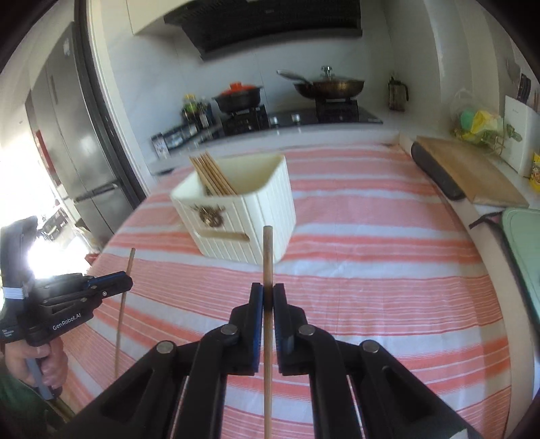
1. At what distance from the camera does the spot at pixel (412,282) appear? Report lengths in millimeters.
225 mm.
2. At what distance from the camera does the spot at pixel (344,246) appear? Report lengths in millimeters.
301 mm.
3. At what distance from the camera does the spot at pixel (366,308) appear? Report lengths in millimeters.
222 mm.
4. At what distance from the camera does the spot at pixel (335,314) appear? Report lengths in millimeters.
229 mm.
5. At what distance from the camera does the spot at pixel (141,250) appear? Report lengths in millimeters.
408 mm.
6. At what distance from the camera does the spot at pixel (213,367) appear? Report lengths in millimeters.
55 mm.
